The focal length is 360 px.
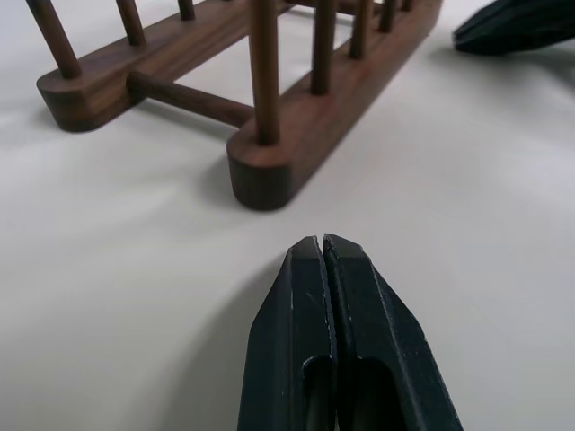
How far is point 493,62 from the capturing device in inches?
7.49

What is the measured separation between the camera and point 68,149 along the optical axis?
13.6 cm

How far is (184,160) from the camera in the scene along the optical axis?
5.21 inches

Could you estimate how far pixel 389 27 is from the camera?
171 millimetres

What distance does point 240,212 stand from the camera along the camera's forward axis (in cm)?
11.5

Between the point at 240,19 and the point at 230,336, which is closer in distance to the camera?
the point at 230,336

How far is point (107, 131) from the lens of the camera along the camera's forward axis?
0.473ft

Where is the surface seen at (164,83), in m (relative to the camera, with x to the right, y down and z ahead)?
(-0.053, -0.058, 0.151)

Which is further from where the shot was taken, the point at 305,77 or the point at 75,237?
the point at 305,77

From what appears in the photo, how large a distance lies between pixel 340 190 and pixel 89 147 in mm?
98

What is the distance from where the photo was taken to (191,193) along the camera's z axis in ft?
0.397

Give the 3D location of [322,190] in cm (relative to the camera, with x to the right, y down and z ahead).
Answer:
(1.2, -0.9, 12.1)

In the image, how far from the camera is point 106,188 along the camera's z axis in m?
0.122

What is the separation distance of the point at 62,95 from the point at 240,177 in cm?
8.7

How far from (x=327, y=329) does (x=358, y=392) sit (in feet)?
0.040

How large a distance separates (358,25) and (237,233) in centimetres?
10.1

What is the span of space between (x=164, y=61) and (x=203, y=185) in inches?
3.41

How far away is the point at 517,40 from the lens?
18.7 cm

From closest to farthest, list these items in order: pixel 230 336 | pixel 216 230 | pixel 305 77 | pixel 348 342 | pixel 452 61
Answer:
pixel 348 342
pixel 230 336
pixel 216 230
pixel 305 77
pixel 452 61

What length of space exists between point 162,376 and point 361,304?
0.159 ft

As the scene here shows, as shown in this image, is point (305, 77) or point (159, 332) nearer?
point (159, 332)

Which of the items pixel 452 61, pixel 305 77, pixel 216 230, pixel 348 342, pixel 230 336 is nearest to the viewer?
pixel 348 342

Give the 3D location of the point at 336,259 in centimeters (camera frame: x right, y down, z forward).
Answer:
(1.1, 1.0, 8.0)
